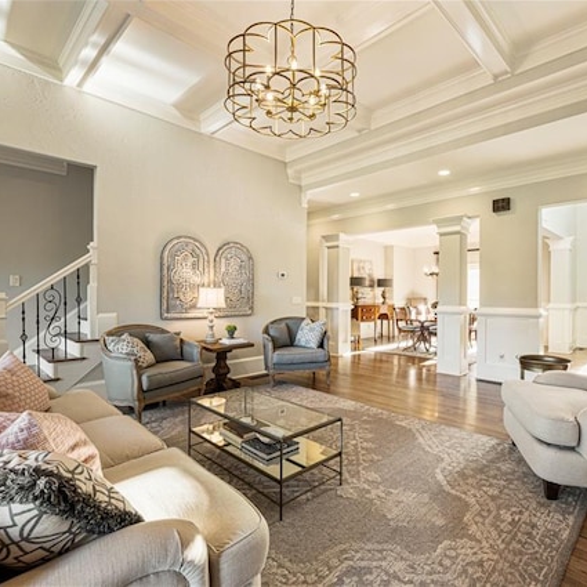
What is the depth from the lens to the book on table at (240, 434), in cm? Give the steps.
Edge pixels: (221, 422), (254, 438)
True size across the view ≈ 26.6 cm
Size in the image = √((254 − 221)² + (438 − 422)²) = 37 px
Focal length ≈ 370 px
Depth = focal length × true size / size in the image = 370 × 26.6 / 37 = 266.0 cm
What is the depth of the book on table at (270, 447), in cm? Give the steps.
Edge pixels: (240, 446), (298, 452)
True size across the view ≈ 36.7 cm
Size in the image = √((298 − 240)² + (452 − 446)²) = 58 px
Depth = focal length × true size / size in the image = 370 × 36.7 / 58 = 234.1 cm
